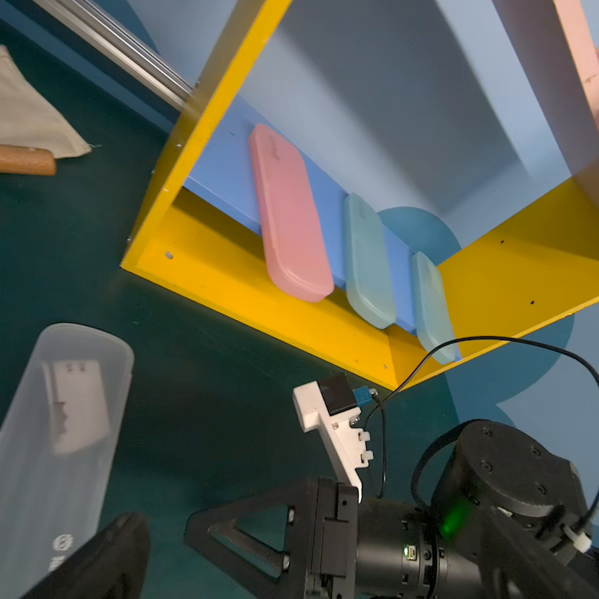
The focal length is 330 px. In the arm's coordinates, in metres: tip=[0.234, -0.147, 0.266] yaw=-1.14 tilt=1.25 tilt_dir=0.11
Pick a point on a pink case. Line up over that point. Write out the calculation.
Pink case: pixel (295, 252)
Where the gripper would land: (76, 569)
Gap right in the picture ≈ 0.061 m
Gap up in the picture ≈ 0.228 m
Picture right, in the arm's axes = (cos(yaw), sin(yaw)) = (cos(-1.14), sin(-1.14)) = (0.418, -0.909)
Picture up, in the arm's axes = (-sin(yaw), cos(yaw)) = (0.909, 0.418)
Move = gap right * picture right + gap up * picture up = 0.061 * (0.418, -0.909) + 0.228 * (0.909, 0.418) = (0.233, 0.040) m
Target = tip + move = (0.234, -0.147) + (0.233, 0.040) = (0.467, -0.107) m
Length of the move = sqrt(0.233^2 + 0.040^2) = 0.236 m
Lined up to begin with (within 0.02 m)? 0.236 >= 0.02, so no
